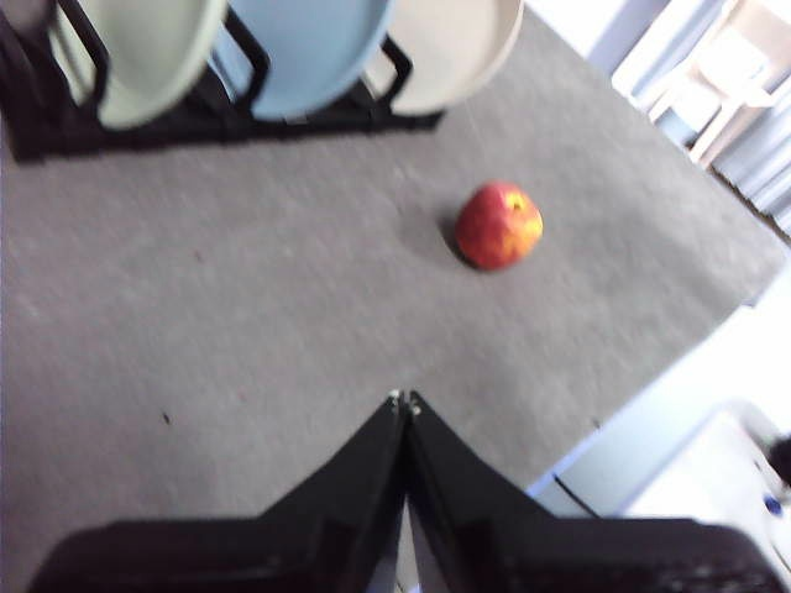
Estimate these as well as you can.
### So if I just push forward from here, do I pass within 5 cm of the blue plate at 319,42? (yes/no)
No

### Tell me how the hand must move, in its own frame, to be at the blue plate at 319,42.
Left 6.8 cm, up 10.5 cm, forward 37.7 cm

